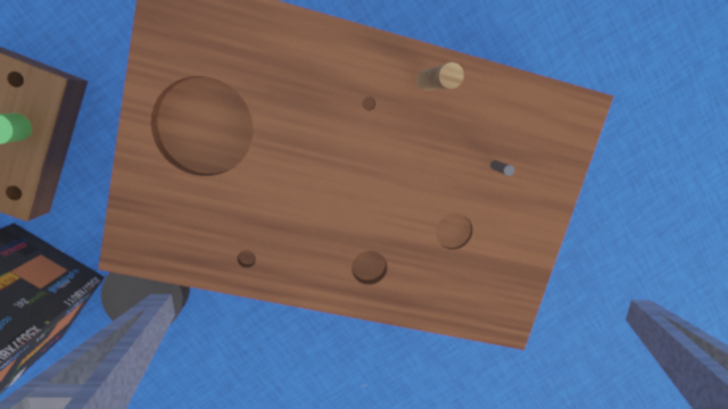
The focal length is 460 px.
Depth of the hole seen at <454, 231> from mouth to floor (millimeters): 3 millimetres
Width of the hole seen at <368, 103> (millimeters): 6 millimetres
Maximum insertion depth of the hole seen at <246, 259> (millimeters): 5 millimetres
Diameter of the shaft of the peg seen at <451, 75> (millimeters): 9 millimetres
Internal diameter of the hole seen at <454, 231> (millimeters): 18 millimetres
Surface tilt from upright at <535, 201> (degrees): 90 deg
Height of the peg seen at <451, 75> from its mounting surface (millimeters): 41 millimetres
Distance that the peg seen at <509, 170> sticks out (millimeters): 17 millimetres
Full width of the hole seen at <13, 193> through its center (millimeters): 8 millimetres
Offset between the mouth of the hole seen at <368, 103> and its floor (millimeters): 4 millimetres
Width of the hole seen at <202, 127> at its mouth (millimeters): 43 millimetres
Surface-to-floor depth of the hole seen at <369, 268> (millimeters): 6 millimetres
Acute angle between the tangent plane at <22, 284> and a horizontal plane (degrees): 90 deg
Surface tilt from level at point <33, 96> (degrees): 0 deg
